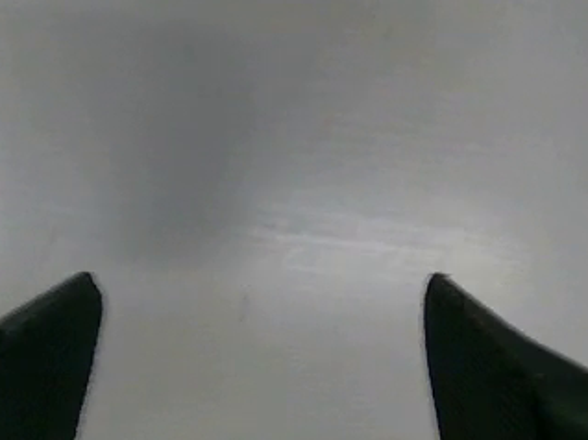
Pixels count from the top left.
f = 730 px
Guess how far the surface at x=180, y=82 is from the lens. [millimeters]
Approx. 259 millimeters.
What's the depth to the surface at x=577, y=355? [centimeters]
Approx. 39.0 centimeters.
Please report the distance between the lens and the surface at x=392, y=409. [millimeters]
Approx. 362 millimeters.
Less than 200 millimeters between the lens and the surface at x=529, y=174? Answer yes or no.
No.
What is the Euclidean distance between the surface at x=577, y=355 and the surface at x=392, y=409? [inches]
Approx. 4.3 inches.
